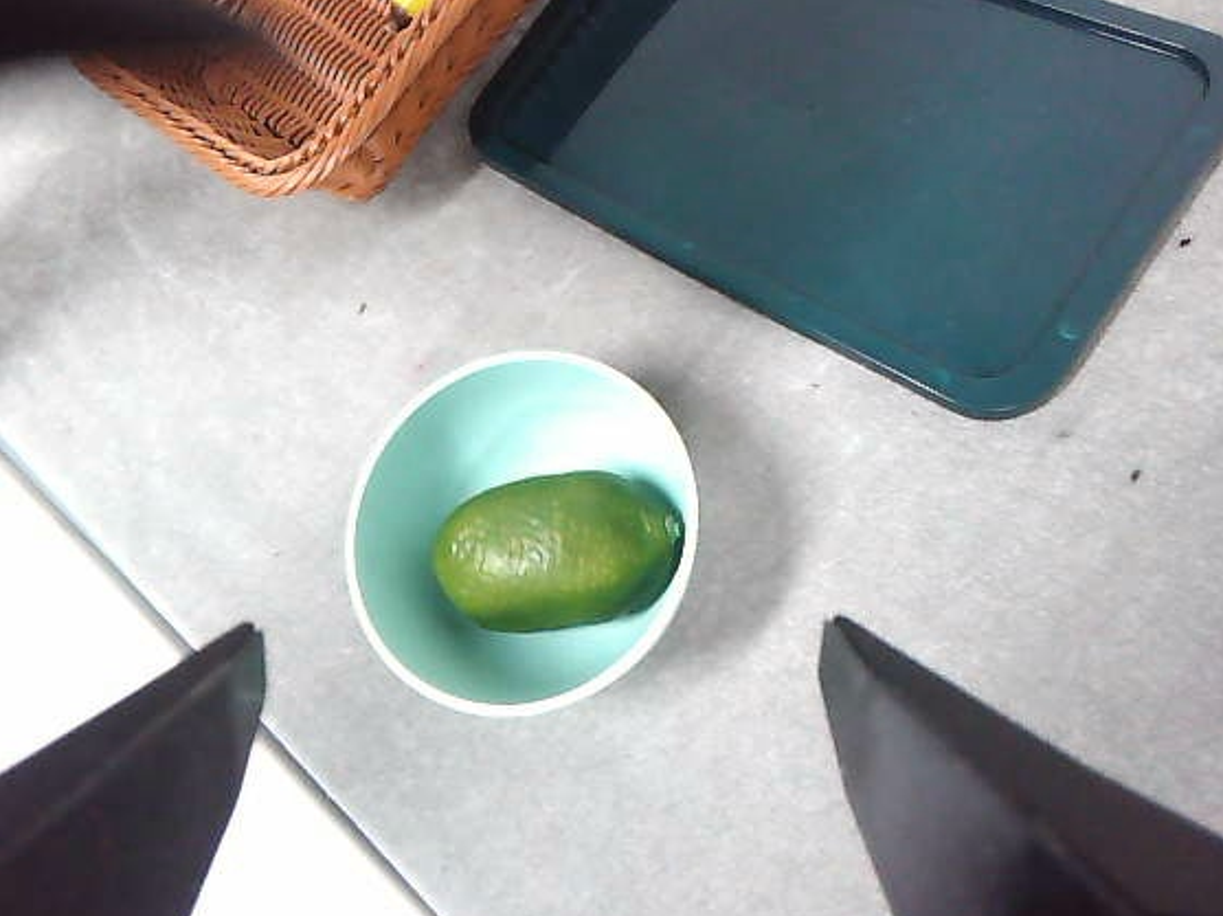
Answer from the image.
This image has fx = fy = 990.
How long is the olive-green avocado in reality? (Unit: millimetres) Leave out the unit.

84

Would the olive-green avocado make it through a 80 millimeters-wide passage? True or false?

true

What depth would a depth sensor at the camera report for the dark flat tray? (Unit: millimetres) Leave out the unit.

379

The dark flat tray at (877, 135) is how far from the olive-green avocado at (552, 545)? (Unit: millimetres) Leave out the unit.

204

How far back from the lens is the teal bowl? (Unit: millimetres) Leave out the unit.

331

